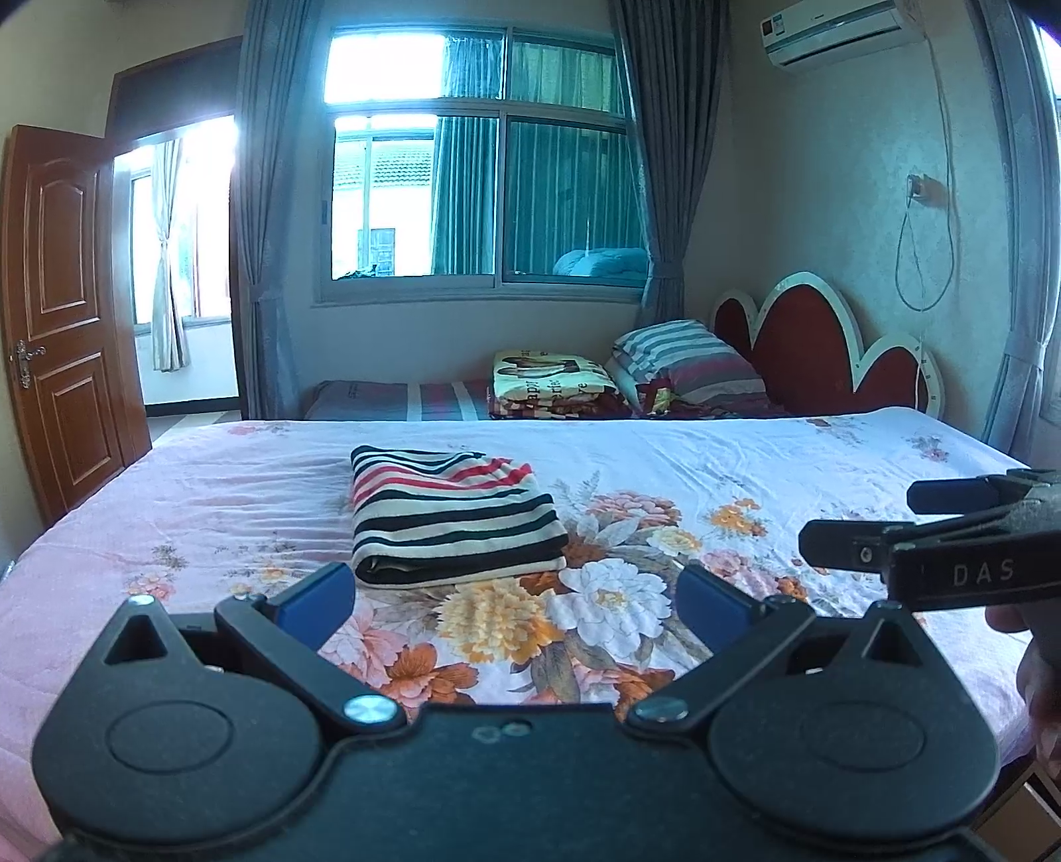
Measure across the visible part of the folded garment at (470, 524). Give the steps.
Actual size ≈ 22.0 cm
Edge pixels: (352, 518), (564, 529)
Size in the image = √((564 − 352)² + (529 − 518)²) = 212 px
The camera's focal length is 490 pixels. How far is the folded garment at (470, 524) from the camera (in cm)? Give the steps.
Depth = focal length × actual size ÷ size in the image = 490 × 22.0 ÷ 212 = 50.8 cm
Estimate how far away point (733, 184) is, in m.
2.12
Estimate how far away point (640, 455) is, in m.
0.80
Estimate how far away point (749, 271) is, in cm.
213.7
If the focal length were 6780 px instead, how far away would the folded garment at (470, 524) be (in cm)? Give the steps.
Depth = focal length × actual size ÷ size in the image = 6780 × 22.0 ÷ 212 = 703.6 cm
